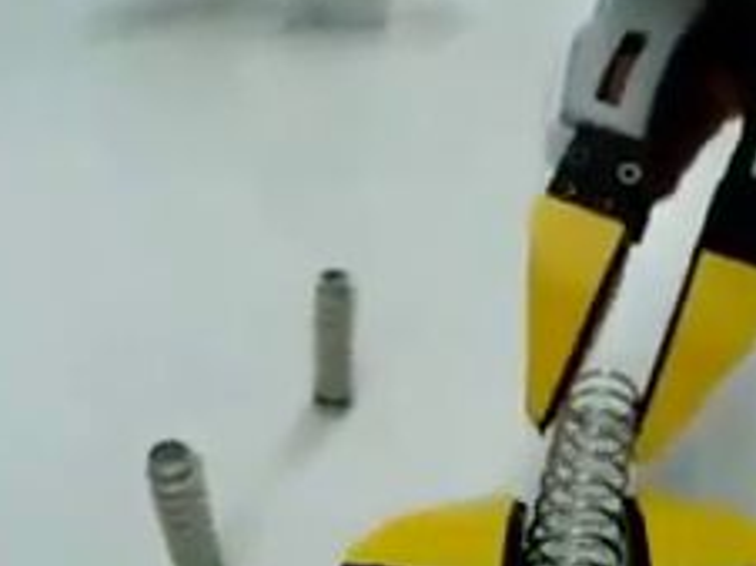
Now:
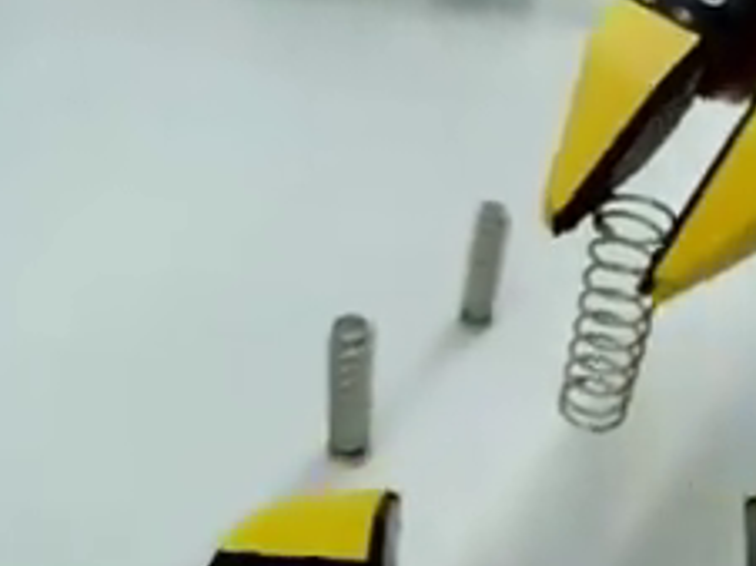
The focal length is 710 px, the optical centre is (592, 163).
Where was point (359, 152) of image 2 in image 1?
[201, 207]
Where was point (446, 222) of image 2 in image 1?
[296, 293]
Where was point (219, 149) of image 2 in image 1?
[54, 216]
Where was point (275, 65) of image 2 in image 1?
[116, 113]
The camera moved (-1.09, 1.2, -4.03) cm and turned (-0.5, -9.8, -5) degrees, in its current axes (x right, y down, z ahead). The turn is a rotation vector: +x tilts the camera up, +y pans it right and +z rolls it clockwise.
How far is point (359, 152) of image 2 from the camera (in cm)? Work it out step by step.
Same point in image 1: (201, 207)
Lens distortion: too large to triangulate
Depth ≈ 43.1 cm
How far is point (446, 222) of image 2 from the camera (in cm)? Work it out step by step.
Same point in image 1: (296, 293)
Lens distortion: too large to triangulate
Depth ≈ 37.9 cm
